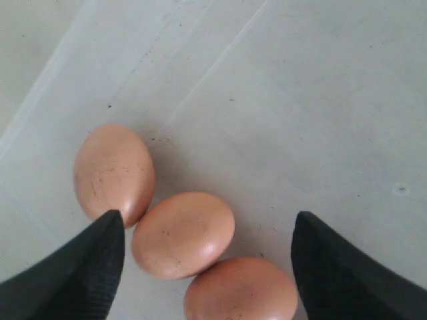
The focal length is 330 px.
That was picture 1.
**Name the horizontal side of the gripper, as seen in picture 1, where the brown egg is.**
left

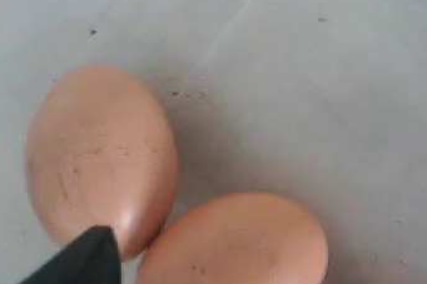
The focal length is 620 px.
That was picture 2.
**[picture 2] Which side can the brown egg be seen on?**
left

